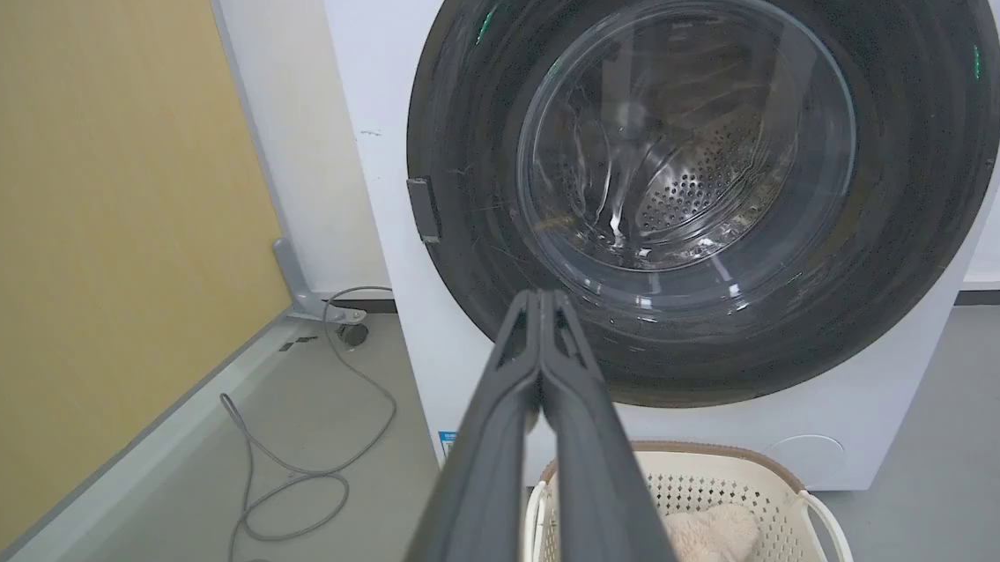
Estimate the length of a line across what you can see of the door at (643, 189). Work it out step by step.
Real size ≈ 48.7 cm
Edges: (409, 189), (985, 189)
Size in pixels = 985 - 409 = 576 px
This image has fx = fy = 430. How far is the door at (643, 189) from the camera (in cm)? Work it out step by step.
Depth = focal length * real size / size in pixels = 430 * 48.7 / 576 = 36.4 cm
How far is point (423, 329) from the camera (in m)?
0.507
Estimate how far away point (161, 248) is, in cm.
74.1
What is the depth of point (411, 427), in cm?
79.6
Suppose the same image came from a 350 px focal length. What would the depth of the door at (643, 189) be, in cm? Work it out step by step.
Depth = focal length * real size / size in pixels = 350 * 48.7 / 576 = 29.6 cm
